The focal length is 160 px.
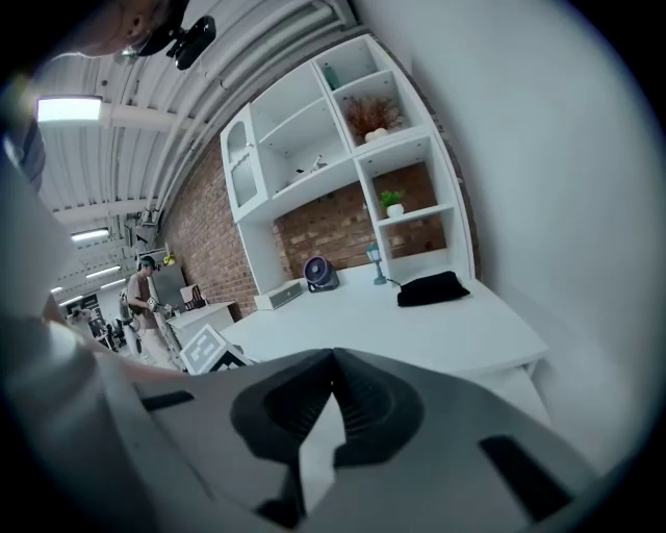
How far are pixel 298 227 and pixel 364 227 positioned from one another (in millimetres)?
434

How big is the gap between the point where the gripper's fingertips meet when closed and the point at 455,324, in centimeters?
32.1

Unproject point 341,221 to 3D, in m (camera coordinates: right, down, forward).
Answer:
(0.047, -0.260, 0.880)

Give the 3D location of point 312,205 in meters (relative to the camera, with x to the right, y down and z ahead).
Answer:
(-0.128, -0.374, 0.922)

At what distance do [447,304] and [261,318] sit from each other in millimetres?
720

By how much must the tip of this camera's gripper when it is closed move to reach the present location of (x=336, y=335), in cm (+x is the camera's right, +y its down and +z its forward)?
(1.5, 12.9, 28.6)

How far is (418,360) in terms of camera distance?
0.757 feet

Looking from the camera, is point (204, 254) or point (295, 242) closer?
point (295, 242)

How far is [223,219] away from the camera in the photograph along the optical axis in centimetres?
129.3

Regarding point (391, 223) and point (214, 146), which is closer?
point (391, 223)

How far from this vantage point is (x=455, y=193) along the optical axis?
0.389 m

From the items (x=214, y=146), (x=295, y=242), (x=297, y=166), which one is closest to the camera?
(x=297, y=166)

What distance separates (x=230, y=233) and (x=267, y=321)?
110.0 cm

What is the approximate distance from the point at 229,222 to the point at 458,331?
1.664 metres

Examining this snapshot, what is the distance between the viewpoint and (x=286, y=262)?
1.100 m

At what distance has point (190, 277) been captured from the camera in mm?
1897

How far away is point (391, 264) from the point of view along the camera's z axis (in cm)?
65.1

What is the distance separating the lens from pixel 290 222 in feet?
3.306

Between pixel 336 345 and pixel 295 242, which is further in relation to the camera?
pixel 295 242

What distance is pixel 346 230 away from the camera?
0.885 meters

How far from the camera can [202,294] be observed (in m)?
1.556

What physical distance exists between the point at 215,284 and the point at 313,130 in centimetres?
183.2

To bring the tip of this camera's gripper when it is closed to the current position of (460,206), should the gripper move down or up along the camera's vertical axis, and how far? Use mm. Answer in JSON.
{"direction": "up", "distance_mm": 239}

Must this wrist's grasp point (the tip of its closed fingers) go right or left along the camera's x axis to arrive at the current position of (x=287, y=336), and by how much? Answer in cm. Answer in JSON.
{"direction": "left", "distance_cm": 13.5}

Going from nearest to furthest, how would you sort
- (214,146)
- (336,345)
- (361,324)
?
(336,345) < (361,324) < (214,146)

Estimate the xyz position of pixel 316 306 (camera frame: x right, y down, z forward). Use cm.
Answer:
(-6.9, 16.6, 63.8)

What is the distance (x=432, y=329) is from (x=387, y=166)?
2.065ft
